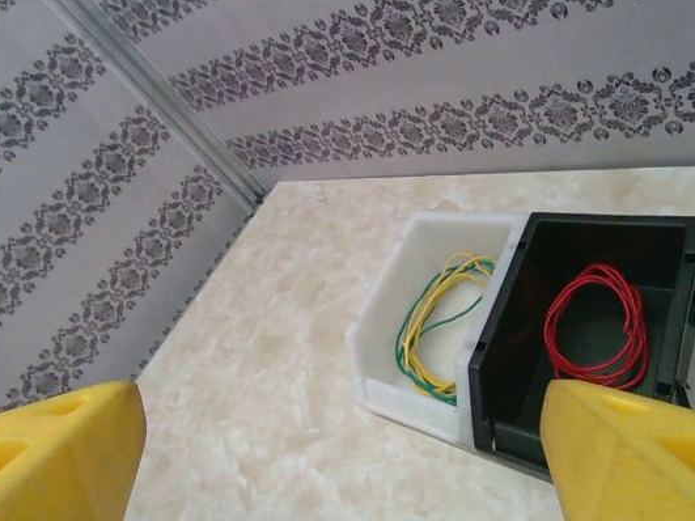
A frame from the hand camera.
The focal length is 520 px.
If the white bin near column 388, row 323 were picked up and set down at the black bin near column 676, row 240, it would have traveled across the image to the right.
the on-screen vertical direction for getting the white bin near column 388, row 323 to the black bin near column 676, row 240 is up
